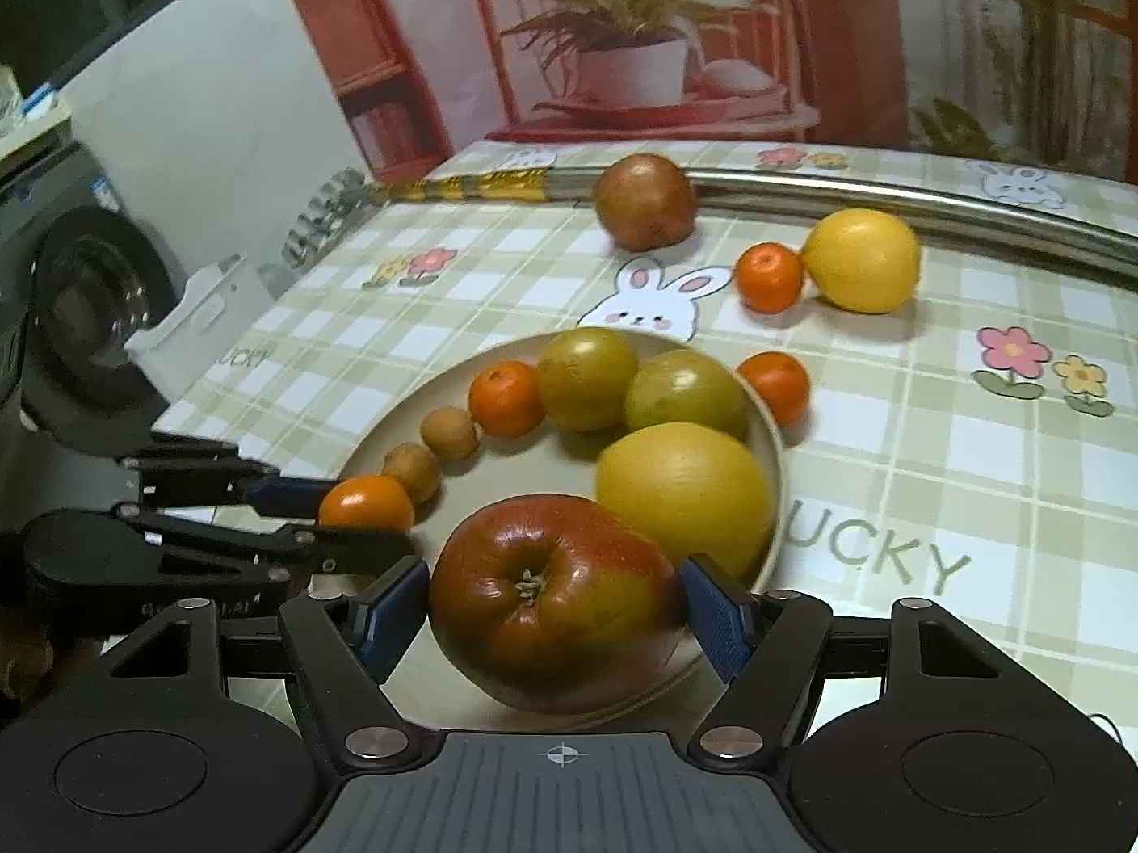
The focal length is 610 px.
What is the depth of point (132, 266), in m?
1.19
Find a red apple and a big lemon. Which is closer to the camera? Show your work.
Red apple: pixel (556, 599), depth ≈ 11.7 cm
Big lemon: pixel (685, 494), depth ≈ 18.0 cm
Comparison: 11.7 < 18.0
Closer to the camera: red apple
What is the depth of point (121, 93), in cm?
102.5
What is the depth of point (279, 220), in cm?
135.4
